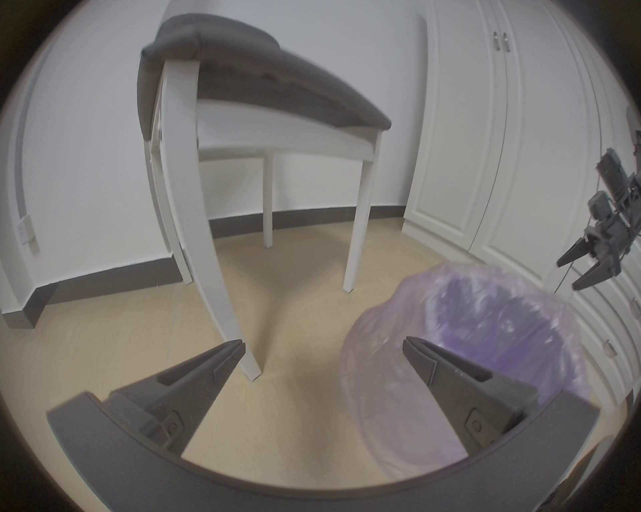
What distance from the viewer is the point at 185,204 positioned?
4.10 inches

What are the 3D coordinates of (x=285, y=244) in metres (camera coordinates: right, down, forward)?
(-0.140, -0.053, 0.706)

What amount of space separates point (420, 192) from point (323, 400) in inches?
36.27

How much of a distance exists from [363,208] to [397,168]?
849 millimetres

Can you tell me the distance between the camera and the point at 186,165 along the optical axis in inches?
3.65

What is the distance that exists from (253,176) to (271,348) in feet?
2.13

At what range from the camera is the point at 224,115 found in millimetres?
96

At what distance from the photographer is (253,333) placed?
349 millimetres

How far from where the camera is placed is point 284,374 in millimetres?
279

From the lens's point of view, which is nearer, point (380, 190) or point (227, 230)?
point (227, 230)

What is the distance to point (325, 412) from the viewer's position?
0.22 meters

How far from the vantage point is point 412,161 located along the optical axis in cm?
98.2

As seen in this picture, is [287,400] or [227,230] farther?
[227,230]

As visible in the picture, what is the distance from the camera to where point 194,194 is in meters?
0.10

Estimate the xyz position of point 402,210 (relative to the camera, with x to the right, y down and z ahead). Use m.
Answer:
(0.600, -0.341, 1.162)

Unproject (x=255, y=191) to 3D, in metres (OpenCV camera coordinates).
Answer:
(-0.275, -0.283, 0.694)

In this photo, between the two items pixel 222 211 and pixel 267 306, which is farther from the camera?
pixel 222 211

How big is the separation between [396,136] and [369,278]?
878 millimetres

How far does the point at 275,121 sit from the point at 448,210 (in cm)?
81.8

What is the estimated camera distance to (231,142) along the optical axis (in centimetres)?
11.0

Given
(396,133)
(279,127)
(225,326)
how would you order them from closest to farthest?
(279,127), (225,326), (396,133)

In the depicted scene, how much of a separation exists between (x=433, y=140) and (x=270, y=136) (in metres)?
0.87

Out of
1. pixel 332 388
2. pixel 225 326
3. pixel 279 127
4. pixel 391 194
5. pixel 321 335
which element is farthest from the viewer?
pixel 391 194
